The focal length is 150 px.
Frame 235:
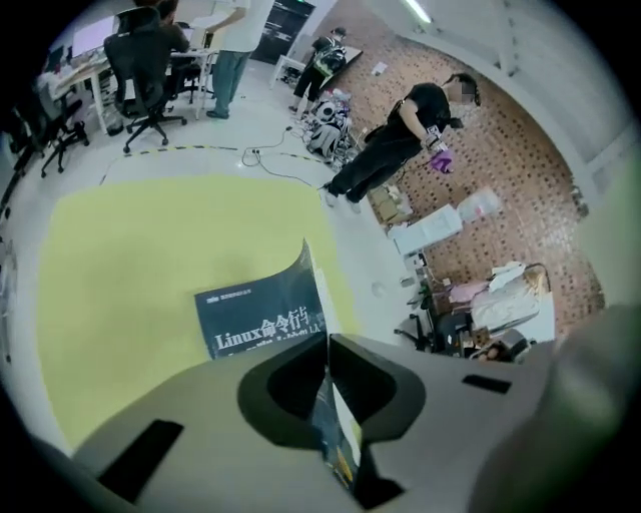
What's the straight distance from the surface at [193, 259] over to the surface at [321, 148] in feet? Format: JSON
{"answer_ft": 7.1}
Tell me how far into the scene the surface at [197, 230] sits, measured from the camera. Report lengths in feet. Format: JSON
{"answer_ft": 0.7}
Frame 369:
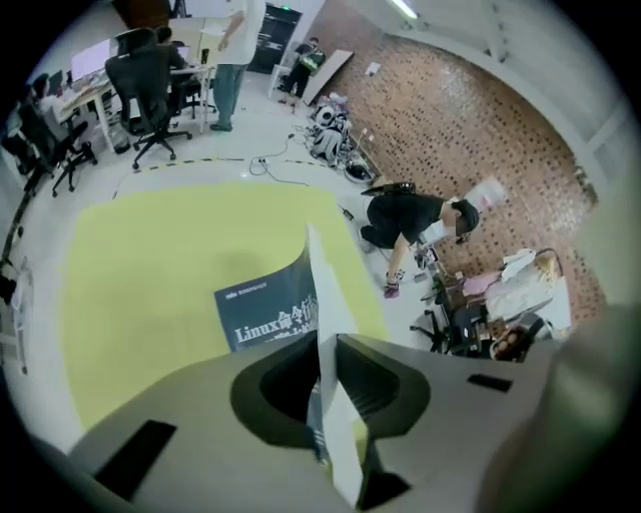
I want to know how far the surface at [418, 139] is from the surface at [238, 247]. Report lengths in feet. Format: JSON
{"answer_ft": 9.3}
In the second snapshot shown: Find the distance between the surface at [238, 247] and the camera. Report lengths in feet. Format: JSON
{"answer_ft": 0.8}
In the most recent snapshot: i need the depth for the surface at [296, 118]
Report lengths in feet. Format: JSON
{"answer_ft": 7.5}
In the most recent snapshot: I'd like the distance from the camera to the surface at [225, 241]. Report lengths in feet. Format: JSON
{"answer_ft": 0.8}
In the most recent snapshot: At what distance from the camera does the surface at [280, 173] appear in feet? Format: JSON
{"answer_ft": 4.7}
